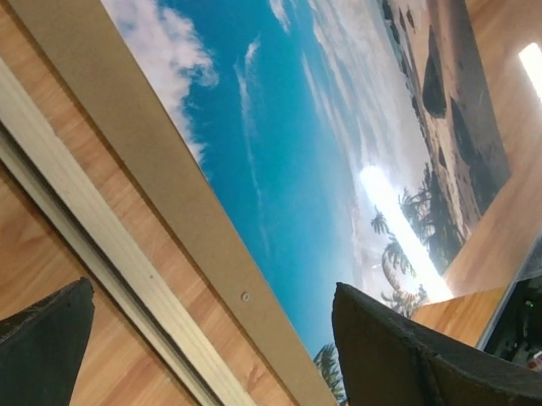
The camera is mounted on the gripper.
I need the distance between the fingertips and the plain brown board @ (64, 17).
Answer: 13.5 cm.
